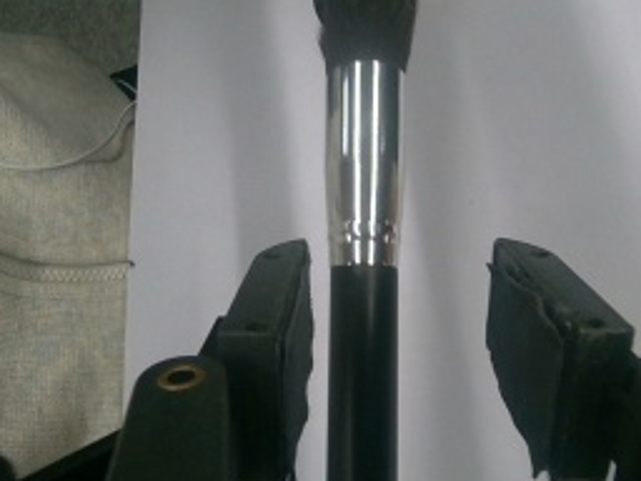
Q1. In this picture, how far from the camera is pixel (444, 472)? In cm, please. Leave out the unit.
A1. 18.5

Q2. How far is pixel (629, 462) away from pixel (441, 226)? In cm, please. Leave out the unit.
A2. 16.0

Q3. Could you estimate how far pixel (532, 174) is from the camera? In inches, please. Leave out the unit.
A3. 8.8

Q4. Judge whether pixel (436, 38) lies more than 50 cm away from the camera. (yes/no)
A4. No.

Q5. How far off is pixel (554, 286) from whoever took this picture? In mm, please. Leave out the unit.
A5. 78

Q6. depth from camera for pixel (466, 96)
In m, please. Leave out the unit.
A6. 0.242

